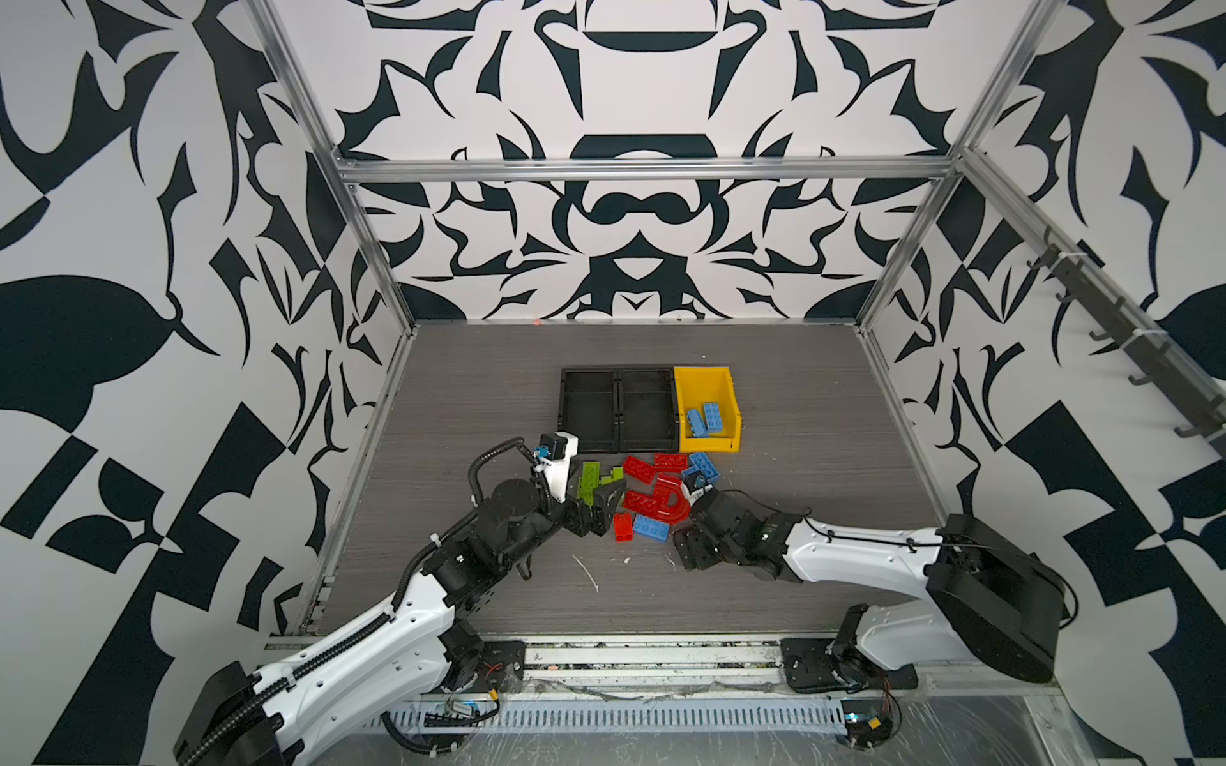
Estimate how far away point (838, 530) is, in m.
0.58
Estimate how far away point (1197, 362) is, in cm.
56.5
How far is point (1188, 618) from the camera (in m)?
0.58
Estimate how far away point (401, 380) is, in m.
1.19
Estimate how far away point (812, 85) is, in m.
0.85
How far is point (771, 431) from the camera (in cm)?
103.2
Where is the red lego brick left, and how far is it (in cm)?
(634, 467), 95.7 cm
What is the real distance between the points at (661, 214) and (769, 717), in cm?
93.7
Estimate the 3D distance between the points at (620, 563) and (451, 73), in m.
0.90
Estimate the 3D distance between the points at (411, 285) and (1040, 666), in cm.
127.4
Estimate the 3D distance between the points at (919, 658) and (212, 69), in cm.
120.5
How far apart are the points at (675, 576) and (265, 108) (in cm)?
104.0
